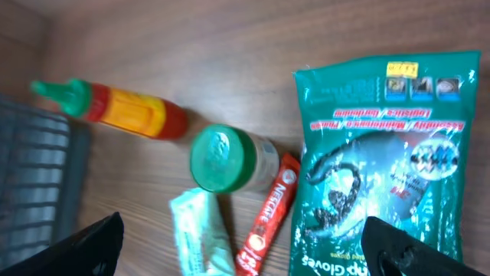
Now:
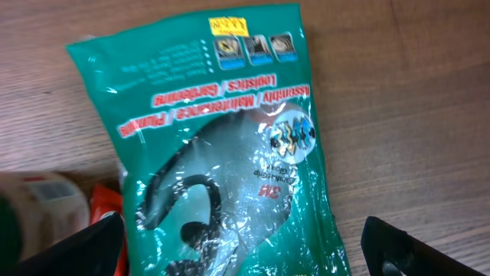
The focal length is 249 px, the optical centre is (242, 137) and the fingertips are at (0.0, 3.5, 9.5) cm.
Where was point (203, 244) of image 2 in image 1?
[340, 207]
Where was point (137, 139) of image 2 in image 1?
[319, 132]
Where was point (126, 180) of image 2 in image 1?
[305, 154]
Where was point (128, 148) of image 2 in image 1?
[312, 136]
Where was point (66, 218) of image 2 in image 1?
[270, 165]
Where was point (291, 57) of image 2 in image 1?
[453, 97]
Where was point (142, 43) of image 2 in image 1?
[336, 75]
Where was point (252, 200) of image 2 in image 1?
[383, 193]
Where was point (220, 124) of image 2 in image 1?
[373, 136]
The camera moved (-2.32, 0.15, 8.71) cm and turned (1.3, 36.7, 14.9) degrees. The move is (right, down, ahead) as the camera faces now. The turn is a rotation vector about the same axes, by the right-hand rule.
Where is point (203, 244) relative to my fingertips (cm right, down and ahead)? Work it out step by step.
Same point in image 1: (340, 207)
Lens distortion: small
With the camera's turn undone = (340, 207) rotated by (-1.3, -36.7, -14.9) degrees = (191, 204)
Shift in y = 204 − 244 = -40 px
Pixels from centre = 204 − 137 = 67 px
Depth = (focal length × move down − pixels from centre × move ahead) / shift = (249 × 0.15 − 67 × 8.71) / (-40) = (37.35 − 583.57) / (-40) = -546.22 / (-40) = 13.7 cm
Right of the camera = (x − centre x) × depth / focal length = (203 − 242) × 13.7 / 249 = -2.1 cm
Down from the camera = (y − centre y) × depth / focal length = (244 − 137) × 13.7 / 249 = 5.9 cm
Offset = (right, down, depth) − fingertips = (-2.1, 5.9, 13.7) − (0.0, 3.5, 9.5) = (-2.1, 2.4, 4.2) cm
If I closed now, would that point be between the fingertips? no
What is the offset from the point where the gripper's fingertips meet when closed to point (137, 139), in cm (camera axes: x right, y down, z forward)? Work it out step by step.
Same point in image 1: (319, 132)
Lens distortion: small, but there's too little parallax to triangulate reliably
Depth ≈ 12.7 cm
Right of the camera = (x − centre x) × depth / focal length = (137 − 242) × 12.7 / 249 = -5.4 cm
Down from the camera = (y − centre y) × depth / focal length = (139 − 137) × 12.7 / 249 = 0.1 cm
Offset = (right, down, depth) − fingertips = (-5.4, 0.1, 12.7) − (0.0, 3.5, 9.5) = (-5.4, -3.4, 3.2) cm
If I closed now, would that point be between the fingertips? no
